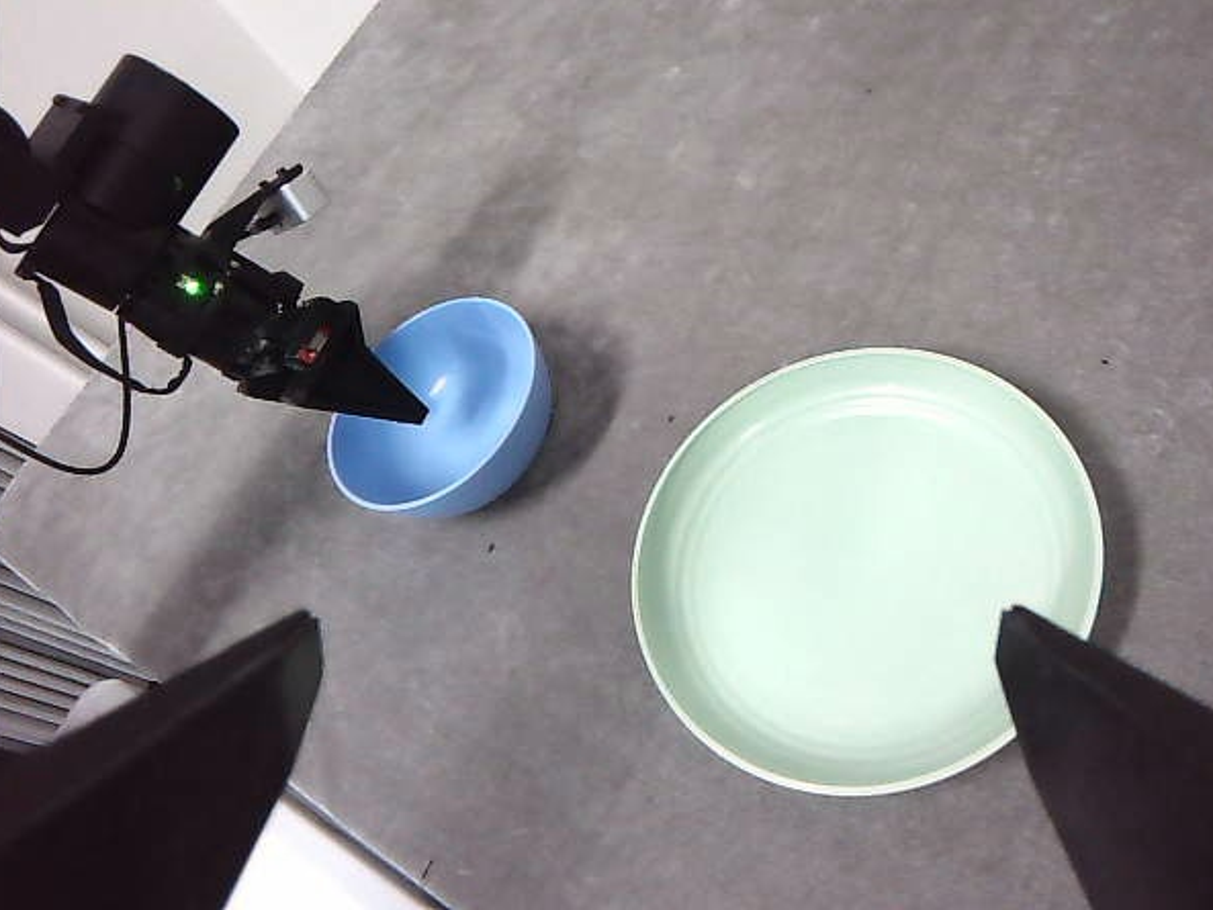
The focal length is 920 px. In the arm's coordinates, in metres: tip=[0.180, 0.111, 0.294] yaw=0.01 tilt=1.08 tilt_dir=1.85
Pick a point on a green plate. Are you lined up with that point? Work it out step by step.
Green plate: at (868, 571)
Going straight down, the gripper lands: below the image
Offset right in the image ~ -0.029 m
Offset up in the image ~ 0.139 m
Image right, in the arm's axes = (cos(yaw), sin(yaw)) = (cos(0.01), sin(0.01)) = (1.000, 0.010)
Image up, in the arm's axes = (-sin(yaw), cos(yaw)) = (-0.010, 1.000)
Move = offset right * image right + offset up * image up = -0.029 * (1.000, 0.010) + 0.139 * (-0.010, 1.000) = (-0.030, 0.139) m
Target = tip + move = (0.180, 0.111) + (-0.030, 0.139) = (0.150, 0.250) m
Distance to move = sqrt((-0.030)**2 + 0.139**2) = 0.142 m
Lined up (within 0.02 m)? 0.142 >= 0.02, so no
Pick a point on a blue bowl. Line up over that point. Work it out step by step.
Blue bowl: at (451, 438)
Going straight down, the gripper lands: below the image
Offset right in the image ~ -0.260 m
Offset up in the image ~ 0.271 m
Image right, in the arm's axes = (cos(yaw), sin(yaw)) = (cos(0.01), sin(0.01)) = (1.000, 0.010)
Image up, in the arm's axes = (-sin(yaw), cos(yaw)) = (-0.010, 1.000)
Move = offset right * image right + offset up * image up = -0.260 * (1.000, 0.010) + 0.271 * (-0.010, 1.000) = (-0.263, 0.268) m
Target = tip + move = (0.180, 0.111) + (-0.263, 0.268) = (-0.083, 0.379) m
Distance to move = sqrt((-0.263)**2 + 0.268**2) = 0.375 m
Lined up before moving (within 0.02 m)? 0.375 >= 0.02, so no
